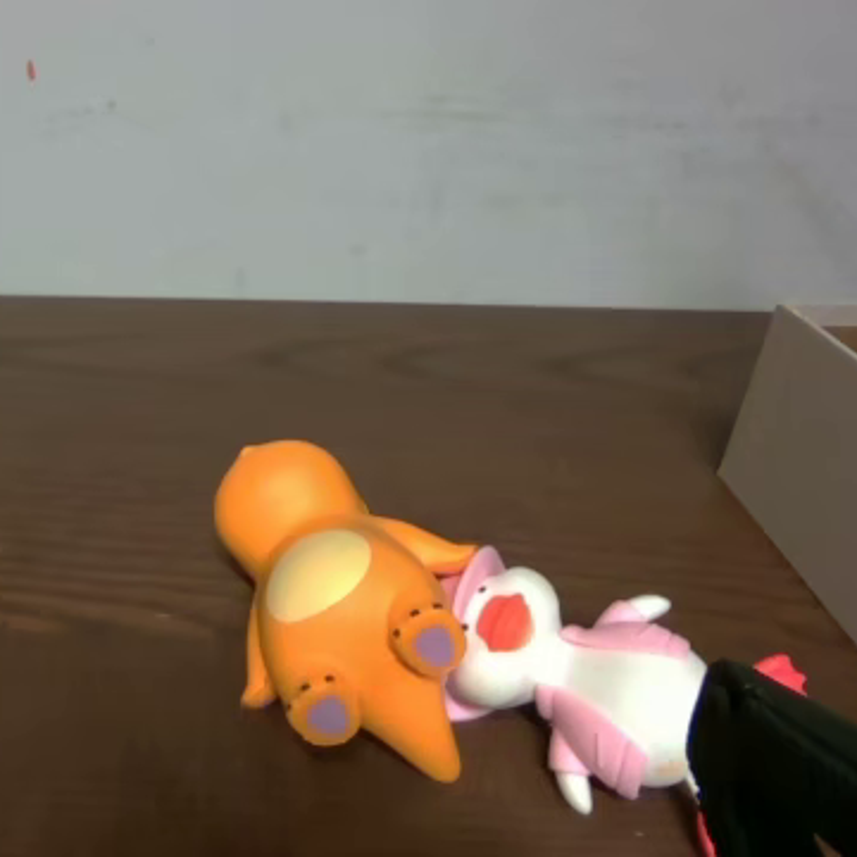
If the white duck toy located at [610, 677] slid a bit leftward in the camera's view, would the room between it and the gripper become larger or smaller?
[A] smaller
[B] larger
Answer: A
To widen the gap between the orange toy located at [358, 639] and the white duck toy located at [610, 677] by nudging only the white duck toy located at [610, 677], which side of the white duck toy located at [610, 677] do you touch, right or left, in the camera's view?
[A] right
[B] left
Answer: B
